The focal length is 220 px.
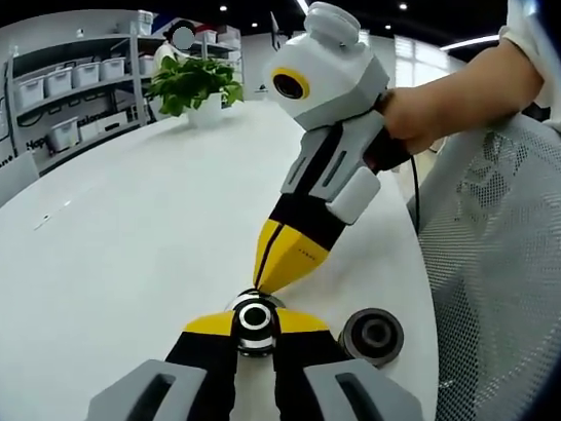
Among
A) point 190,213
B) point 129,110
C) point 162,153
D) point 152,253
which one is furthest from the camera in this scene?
point 129,110

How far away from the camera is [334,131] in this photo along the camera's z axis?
14.7cm

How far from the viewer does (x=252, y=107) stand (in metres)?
1.251

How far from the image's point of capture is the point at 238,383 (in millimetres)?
97

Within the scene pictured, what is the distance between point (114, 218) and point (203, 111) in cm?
60.0

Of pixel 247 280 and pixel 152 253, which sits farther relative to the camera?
pixel 152 253

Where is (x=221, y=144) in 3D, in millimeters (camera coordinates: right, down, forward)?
(-145, -165, 508)

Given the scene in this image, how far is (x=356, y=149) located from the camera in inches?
4.65

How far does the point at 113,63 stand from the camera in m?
1.273

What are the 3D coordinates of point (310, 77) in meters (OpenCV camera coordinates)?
(0.019, -0.080, 0.112)

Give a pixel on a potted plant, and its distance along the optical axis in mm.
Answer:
(194, 82), 617 mm

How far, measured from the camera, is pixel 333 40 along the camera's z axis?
0.100 meters

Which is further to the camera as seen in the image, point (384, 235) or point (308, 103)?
point (384, 235)

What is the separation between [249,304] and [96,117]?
114.15 inches

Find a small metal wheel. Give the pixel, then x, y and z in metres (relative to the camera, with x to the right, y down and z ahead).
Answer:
(256,317), at (-0.014, 0.067, 0.124)

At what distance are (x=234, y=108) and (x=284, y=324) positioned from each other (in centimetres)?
137.3

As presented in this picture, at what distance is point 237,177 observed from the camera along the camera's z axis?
0.338 m

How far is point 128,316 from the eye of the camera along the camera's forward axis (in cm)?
12.6

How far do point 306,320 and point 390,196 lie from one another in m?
0.253
